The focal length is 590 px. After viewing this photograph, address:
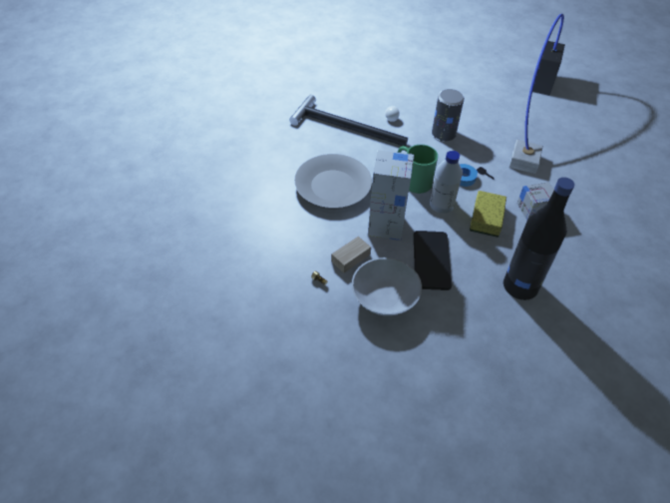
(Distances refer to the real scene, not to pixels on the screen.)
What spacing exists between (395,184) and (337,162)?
307 mm

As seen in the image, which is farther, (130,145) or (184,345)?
(130,145)

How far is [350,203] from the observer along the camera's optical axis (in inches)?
53.67

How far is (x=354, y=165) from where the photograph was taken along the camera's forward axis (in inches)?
57.14

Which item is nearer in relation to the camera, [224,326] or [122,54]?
[224,326]

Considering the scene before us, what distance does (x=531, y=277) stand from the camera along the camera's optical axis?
116.3 cm

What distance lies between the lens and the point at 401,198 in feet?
4.00

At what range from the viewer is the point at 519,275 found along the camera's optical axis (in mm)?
1174

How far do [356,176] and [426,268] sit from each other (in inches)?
12.53

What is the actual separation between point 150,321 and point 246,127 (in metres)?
0.62

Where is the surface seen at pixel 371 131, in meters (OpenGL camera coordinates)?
(0.095, 0.312, -1.529)

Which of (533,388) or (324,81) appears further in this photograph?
(324,81)

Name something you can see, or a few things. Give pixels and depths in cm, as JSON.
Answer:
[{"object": "box", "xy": [389, 194], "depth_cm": 121.5}, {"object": "bottle", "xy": [447, 184], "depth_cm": 130.4}, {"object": "bowl", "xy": [386, 286], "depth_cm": 123.3}, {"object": "hammer", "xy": [343, 122], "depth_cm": 154.9}]

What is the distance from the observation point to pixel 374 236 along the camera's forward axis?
4.342 feet

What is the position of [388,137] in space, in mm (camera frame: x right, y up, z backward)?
(138, 295, -1517)

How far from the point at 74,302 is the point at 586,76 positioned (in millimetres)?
1522

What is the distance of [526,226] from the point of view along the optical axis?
3.617 ft

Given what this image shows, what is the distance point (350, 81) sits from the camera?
1.70 m
